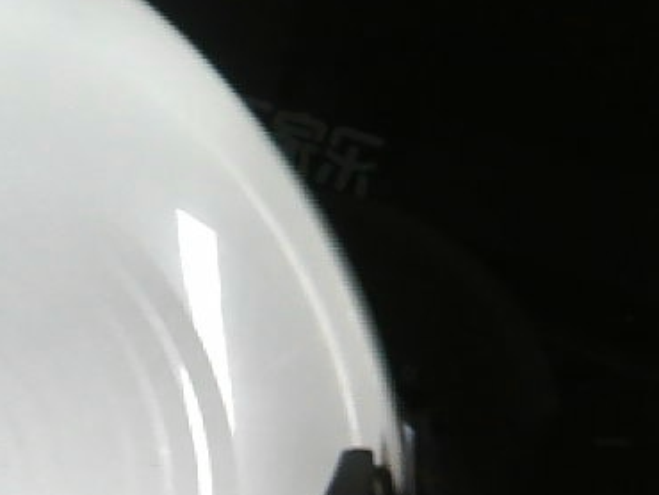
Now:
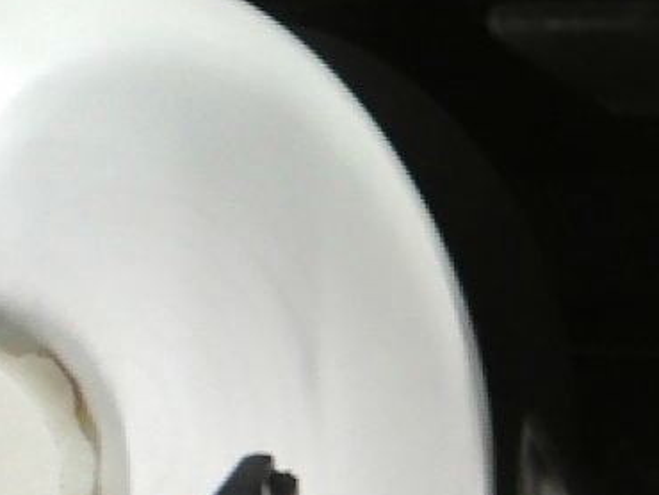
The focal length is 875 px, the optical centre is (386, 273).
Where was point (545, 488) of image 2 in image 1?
on the gripper
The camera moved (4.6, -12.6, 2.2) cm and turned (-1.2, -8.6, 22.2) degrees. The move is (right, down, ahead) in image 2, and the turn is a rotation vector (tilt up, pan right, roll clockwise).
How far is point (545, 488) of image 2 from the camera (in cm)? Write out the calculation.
In image 1: it moves with the camera, so can't triangulate
Depth ≈ 9.8 cm
